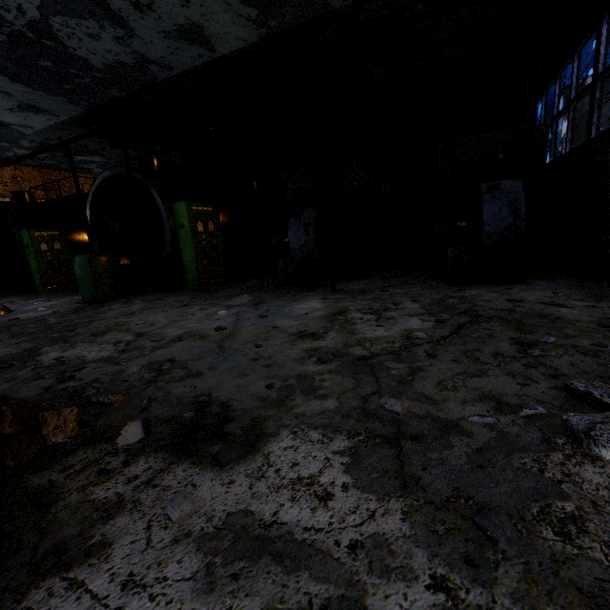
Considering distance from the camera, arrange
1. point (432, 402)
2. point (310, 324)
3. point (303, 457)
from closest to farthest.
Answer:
point (303, 457) → point (432, 402) → point (310, 324)

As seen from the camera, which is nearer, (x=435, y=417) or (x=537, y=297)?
(x=435, y=417)

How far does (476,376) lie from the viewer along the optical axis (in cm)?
254

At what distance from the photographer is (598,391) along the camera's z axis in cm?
200

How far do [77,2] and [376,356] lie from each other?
1026 cm

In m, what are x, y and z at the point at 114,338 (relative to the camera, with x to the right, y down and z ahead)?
(-2.91, 0.52, 4.66)

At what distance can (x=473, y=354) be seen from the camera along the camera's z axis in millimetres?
2951

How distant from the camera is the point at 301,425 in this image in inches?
82.6

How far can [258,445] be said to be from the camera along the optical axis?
6.35 ft

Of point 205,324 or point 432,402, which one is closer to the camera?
point 432,402

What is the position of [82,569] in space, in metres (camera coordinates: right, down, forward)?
(-0.93, 1.11, 1.28)

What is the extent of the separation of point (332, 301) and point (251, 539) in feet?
15.2

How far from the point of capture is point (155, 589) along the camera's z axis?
1.17 meters

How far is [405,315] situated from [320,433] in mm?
2893

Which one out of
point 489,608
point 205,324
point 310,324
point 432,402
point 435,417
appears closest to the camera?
point 489,608

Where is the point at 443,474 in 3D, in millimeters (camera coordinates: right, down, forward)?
(719, 877, 1581)

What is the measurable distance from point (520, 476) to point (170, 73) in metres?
13.4

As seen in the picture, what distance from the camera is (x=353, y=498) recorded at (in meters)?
1.49

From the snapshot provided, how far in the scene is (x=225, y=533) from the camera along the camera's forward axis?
54.1 inches

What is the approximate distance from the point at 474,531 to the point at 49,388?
3.78 m

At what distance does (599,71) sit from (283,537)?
975 cm

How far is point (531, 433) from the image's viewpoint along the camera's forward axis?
180 centimetres

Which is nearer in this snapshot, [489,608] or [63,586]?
[489,608]
